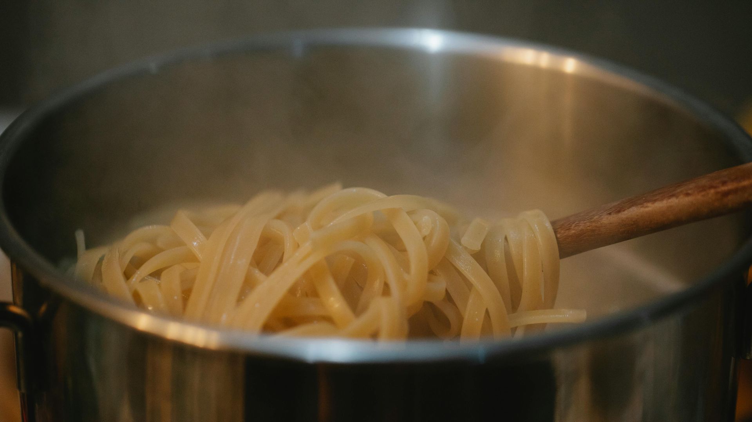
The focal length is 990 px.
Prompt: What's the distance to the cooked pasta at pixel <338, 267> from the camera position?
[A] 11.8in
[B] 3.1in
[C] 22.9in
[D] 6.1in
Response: [A] 11.8in

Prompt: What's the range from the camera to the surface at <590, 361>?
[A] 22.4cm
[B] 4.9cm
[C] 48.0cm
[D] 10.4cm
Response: [A] 22.4cm

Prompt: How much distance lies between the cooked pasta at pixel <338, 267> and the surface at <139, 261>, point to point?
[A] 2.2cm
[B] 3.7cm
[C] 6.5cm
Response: [C] 6.5cm

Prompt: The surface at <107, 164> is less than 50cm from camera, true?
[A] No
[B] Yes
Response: [B] Yes

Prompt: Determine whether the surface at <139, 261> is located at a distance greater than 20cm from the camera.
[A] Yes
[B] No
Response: [A] Yes

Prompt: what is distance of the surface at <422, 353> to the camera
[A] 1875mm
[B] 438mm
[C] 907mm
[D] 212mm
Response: [D] 212mm

